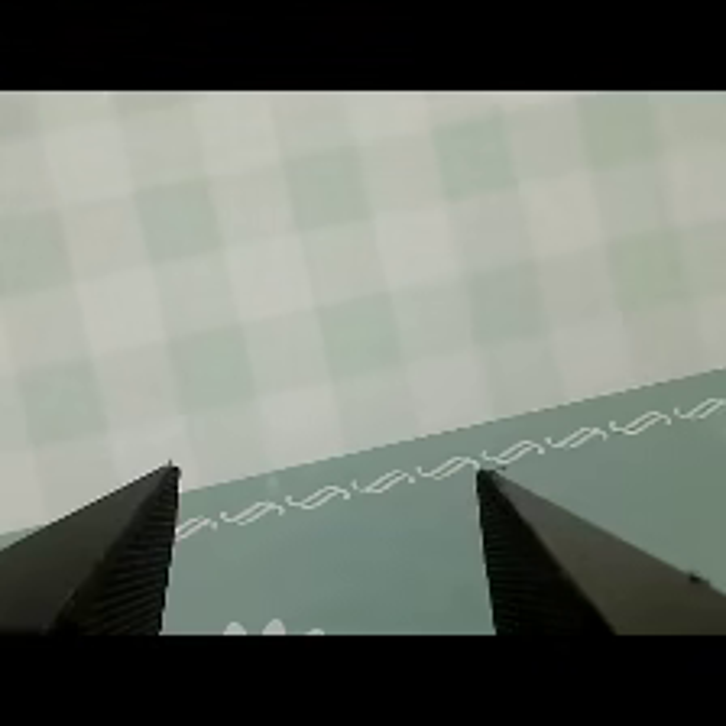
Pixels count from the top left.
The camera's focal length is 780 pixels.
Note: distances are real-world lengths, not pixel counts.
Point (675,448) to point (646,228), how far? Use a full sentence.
Point (675,448) and point (646,228) sit about 11.6 centimetres from each other.

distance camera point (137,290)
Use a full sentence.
The range from the camera to point (137,290) is 39.4 centimetres.

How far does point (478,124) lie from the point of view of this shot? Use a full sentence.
The picture puts point (478,124) at a depth of 40.1 centimetres.

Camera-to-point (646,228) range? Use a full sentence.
From the viewpoint of this photo, point (646,228) is 40.4 centimetres away.

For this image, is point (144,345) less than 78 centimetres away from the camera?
yep

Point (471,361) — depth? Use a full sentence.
Seen from the camera, point (471,361) lies at a depth of 40.0 centimetres.

